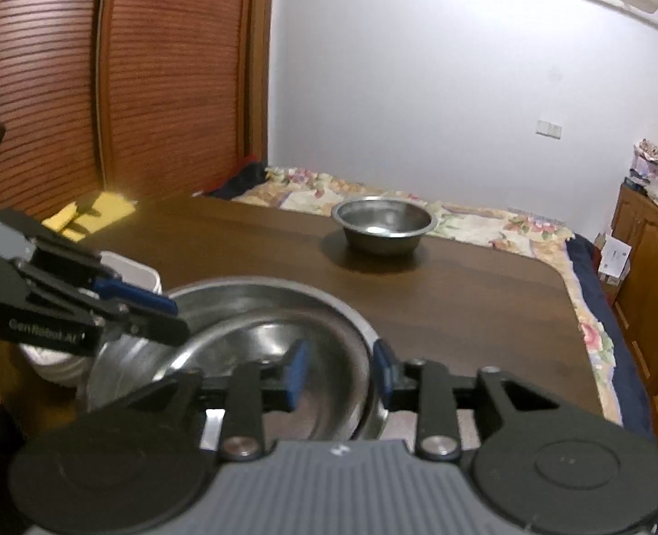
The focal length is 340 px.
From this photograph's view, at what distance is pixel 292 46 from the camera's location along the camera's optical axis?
6.398ft

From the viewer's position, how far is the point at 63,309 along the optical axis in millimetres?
114

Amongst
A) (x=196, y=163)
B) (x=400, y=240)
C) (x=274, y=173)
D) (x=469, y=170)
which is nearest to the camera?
(x=400, y=240)

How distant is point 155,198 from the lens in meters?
1.032

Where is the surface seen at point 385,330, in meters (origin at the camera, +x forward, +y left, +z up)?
(0.274, -0.047, -0.052)

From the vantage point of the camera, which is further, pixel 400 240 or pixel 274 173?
pixel 274 173

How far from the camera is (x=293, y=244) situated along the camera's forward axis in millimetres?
410

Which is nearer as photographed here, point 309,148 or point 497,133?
point 497,133

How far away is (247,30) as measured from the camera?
112.4 cm

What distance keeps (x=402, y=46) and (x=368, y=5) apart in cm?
36.8

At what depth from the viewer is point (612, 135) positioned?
1.334 m

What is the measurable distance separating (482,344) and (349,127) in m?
2.044

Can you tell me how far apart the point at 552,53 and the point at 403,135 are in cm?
109.3

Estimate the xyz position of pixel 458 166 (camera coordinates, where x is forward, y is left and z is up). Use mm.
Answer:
(1878, -778, 613)

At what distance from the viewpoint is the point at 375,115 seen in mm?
1954

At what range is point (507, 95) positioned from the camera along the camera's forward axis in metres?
1.560

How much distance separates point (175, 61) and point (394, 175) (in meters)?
1.512

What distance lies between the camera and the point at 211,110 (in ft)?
3.788

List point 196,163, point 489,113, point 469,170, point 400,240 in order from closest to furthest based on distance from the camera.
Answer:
point 400,240, point 196,163, point 489,113, point 469,170

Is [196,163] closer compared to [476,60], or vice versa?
[196,163]

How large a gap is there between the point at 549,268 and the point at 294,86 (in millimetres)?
2181

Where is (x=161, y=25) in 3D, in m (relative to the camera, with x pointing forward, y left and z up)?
(0.780, 0.552, 0.777)

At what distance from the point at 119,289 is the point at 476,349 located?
0.264 metres
